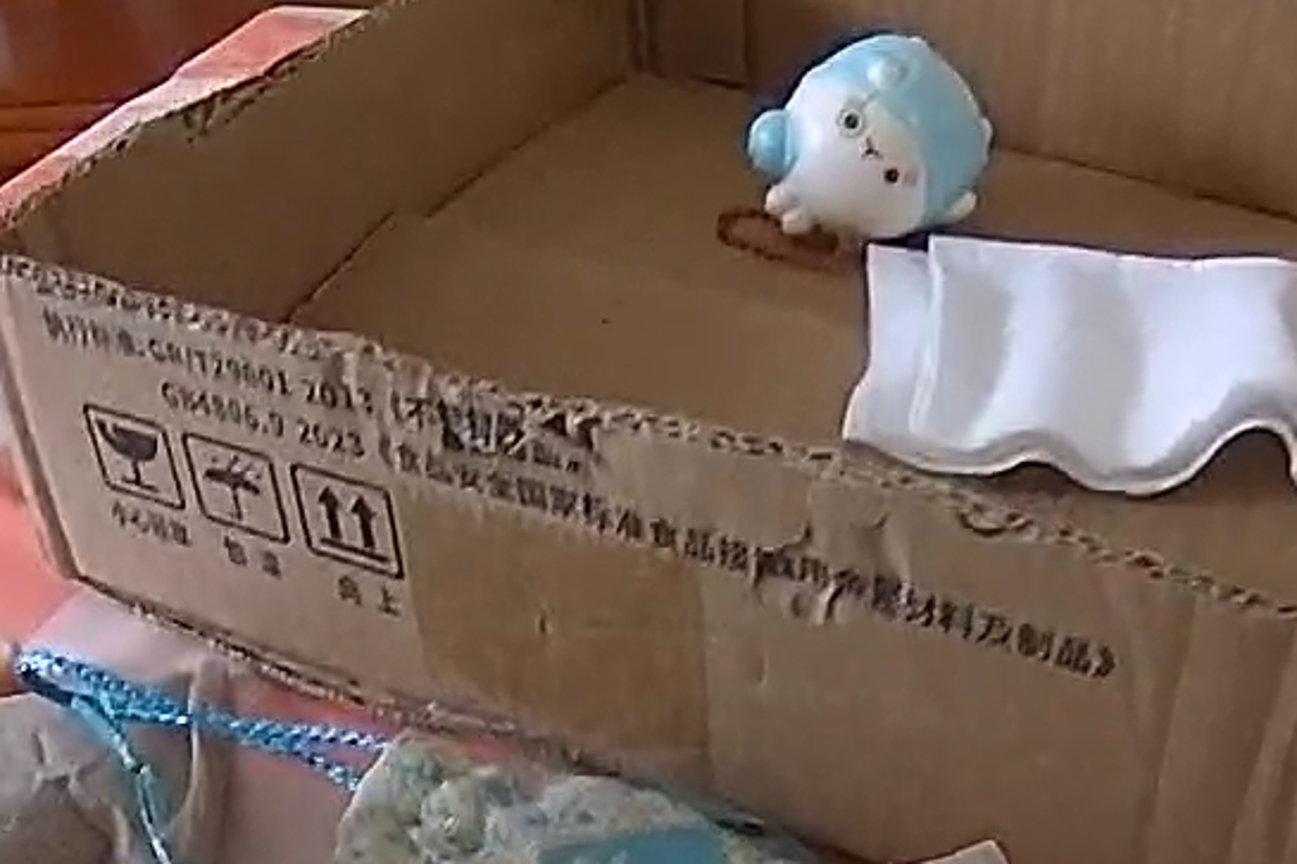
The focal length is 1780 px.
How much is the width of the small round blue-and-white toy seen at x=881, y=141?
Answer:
roughly 52 millimetres
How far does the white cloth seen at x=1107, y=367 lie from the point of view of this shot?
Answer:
roughly 354 millimetres
